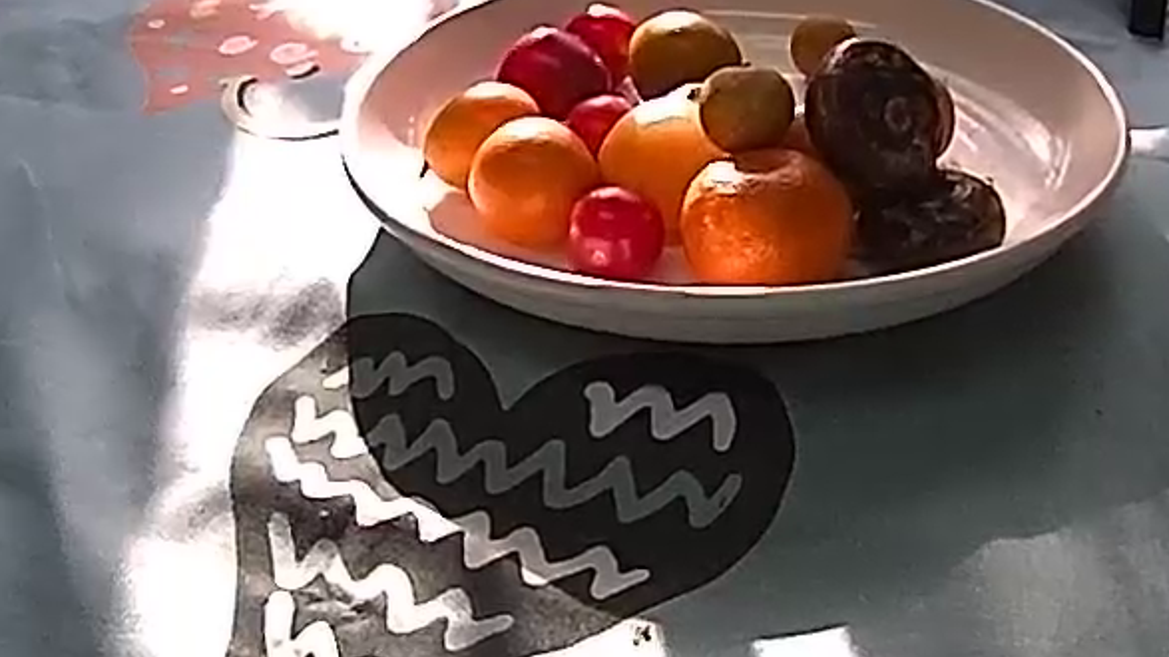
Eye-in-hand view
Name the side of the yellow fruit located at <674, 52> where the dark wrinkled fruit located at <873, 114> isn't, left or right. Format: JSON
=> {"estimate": "left"}
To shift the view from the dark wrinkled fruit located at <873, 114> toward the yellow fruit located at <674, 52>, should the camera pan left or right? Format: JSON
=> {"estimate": "left"}
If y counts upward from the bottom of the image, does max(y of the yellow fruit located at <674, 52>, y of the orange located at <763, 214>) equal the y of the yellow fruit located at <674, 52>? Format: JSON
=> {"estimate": "yes"}
